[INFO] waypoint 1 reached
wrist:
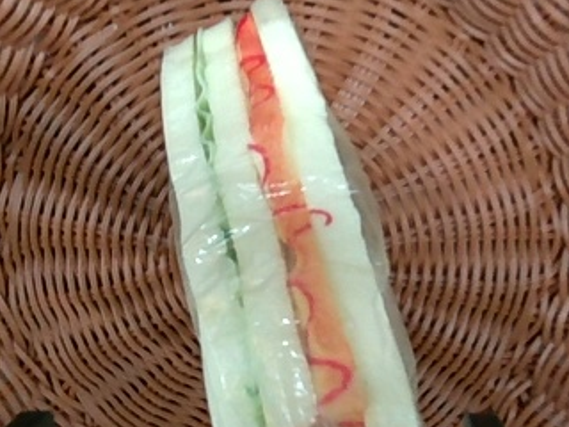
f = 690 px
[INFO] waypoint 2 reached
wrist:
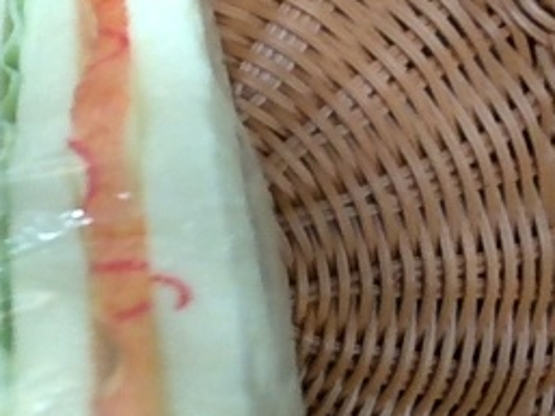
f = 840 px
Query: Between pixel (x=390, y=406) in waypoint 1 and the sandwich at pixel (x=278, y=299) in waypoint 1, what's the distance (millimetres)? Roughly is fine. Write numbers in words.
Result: Thirty-six millimetres.
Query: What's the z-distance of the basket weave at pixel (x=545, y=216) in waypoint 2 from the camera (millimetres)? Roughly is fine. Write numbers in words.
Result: Two hundred three millimetres.
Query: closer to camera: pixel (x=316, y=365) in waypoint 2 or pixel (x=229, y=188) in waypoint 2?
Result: Pixel (x=229, y=188) in waypoint 2.
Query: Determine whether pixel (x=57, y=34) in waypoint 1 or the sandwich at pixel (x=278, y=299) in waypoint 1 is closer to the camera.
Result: The sandwich at pixel (x=278, y=299) in waypoint 1.
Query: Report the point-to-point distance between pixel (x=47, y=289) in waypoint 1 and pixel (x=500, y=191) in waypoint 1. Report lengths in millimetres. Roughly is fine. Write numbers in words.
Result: One hundred eighty-four millimetres.
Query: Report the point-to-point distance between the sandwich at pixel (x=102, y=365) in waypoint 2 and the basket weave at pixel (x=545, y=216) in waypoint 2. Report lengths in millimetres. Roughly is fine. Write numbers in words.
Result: One hundred twenty-two millimetres.
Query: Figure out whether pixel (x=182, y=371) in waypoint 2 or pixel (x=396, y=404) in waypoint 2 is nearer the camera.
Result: Pixel (x=182, y=371) in waypoint 2.
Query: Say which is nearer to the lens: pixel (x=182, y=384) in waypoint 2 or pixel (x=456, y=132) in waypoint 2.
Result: Pixel (x=182, y=384) in waypoint 2.
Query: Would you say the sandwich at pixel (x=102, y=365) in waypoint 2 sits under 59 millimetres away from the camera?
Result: Nope.
